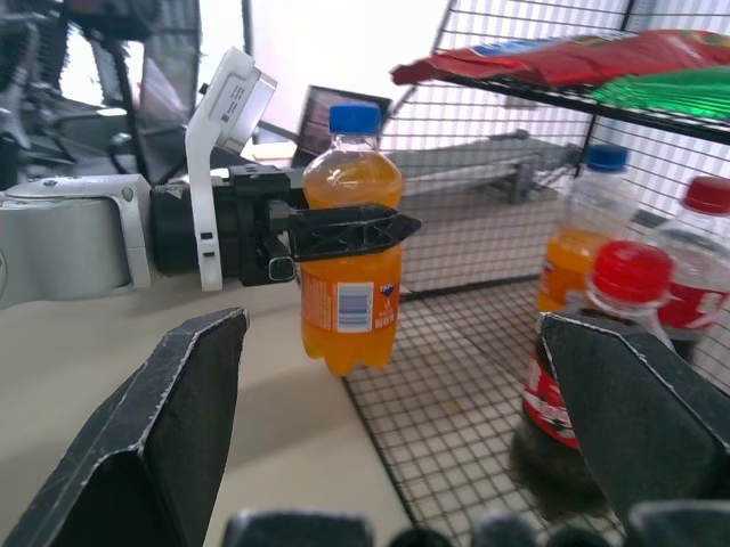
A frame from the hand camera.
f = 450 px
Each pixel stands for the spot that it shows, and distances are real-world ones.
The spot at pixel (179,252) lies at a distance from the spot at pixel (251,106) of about 86mm.
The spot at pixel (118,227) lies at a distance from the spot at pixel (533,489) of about 269mm.
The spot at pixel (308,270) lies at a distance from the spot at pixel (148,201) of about 92mm.
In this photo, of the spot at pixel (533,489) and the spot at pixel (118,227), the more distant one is the spot at pixel (533,489).
